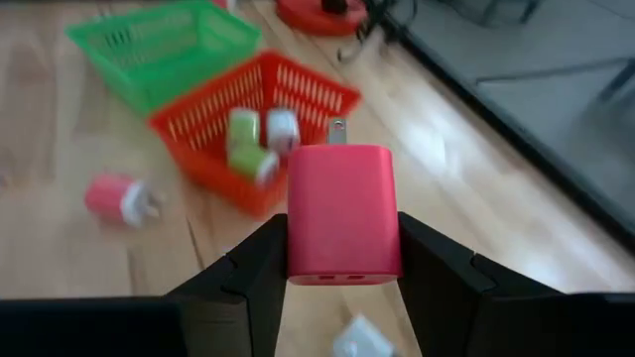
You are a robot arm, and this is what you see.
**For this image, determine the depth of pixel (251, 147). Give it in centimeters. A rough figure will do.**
27 cm.

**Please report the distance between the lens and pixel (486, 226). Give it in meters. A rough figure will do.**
0.31 m.

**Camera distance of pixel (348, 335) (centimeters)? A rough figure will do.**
19 cm.

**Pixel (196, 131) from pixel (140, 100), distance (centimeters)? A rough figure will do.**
6 cm.

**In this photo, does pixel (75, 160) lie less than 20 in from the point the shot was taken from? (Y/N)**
Y.

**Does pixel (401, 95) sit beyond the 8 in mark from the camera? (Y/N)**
Y.

